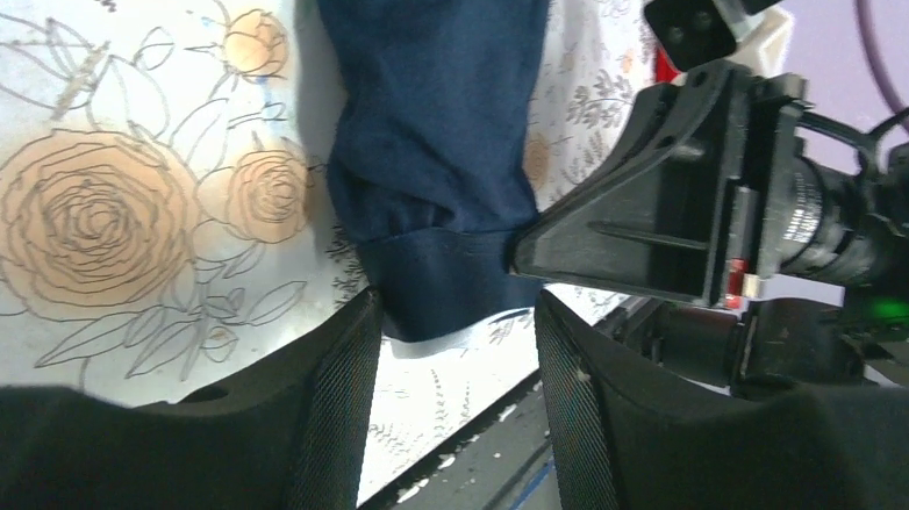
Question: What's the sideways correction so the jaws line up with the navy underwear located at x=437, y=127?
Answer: Left by 7mm

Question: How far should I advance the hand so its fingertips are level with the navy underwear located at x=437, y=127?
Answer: 41mm

